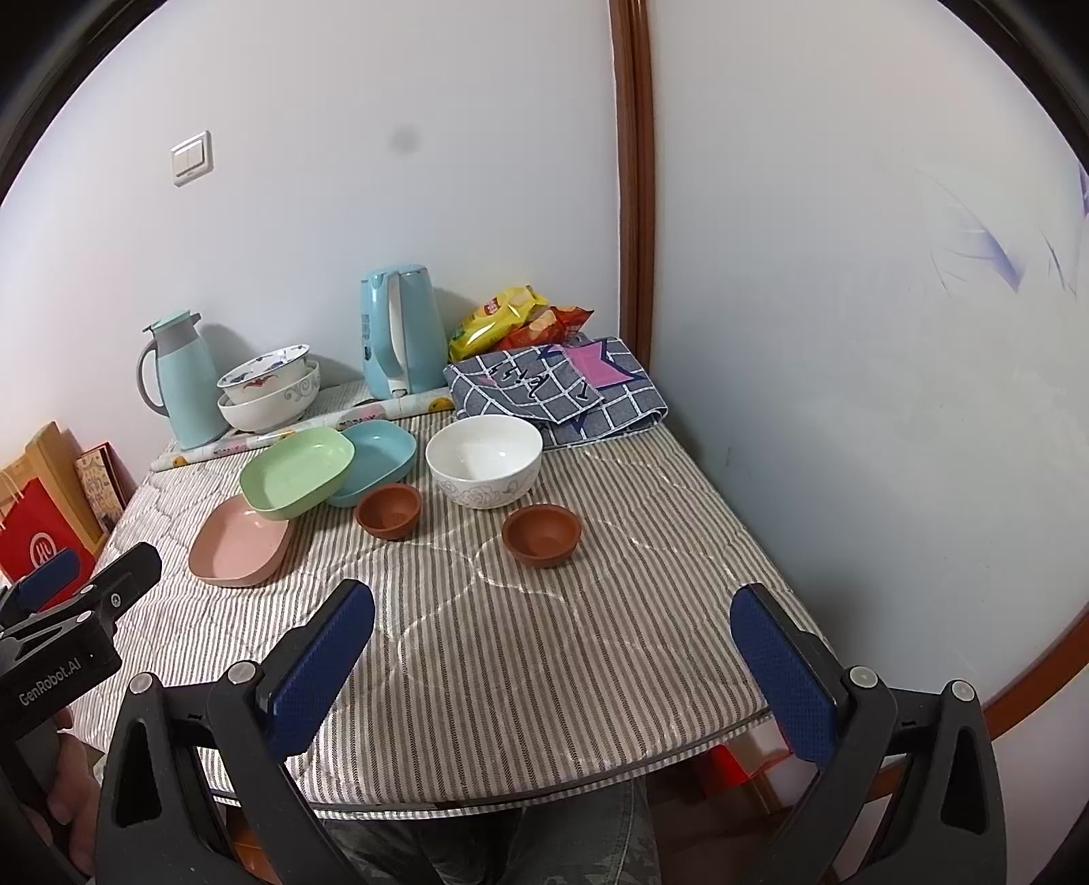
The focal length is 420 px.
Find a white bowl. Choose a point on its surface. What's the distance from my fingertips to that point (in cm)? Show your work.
Where the fingertips would meet: pixel (557, 580), depth ≈ 12.9 cm
White bowl: pixel (485, 459), depth ≈ 47.5 cm
Ahead = object depth - fingertip depth = 47.5 - 12.9 = 34.6 cm
Right of the fingertips ≈ -7.9 cm
Down from the fingertips ≈ -4.3 cm
Distance = √(ahead² + right² + down²) = √(34.6² + (-7.9)² + (-4.3)²) = 35.7 cm
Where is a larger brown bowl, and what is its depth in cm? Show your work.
Position in the image: (542, 536)
Edges: (501, 535), (580, 535)
Apparent size = 580 - 501 = 79 px
True size ≈ 7.2 cm
Distance = focal length · true size / apparent size = 420 · 7.2 / 79 = 38.3 cm
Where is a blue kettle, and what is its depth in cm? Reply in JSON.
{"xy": [402, 327], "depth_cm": 56.4}
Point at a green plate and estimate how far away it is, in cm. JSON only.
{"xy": [304, 468], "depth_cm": 44.7}
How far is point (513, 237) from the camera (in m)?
0.669
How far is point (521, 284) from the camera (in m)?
0.723
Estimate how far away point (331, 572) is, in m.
0.367
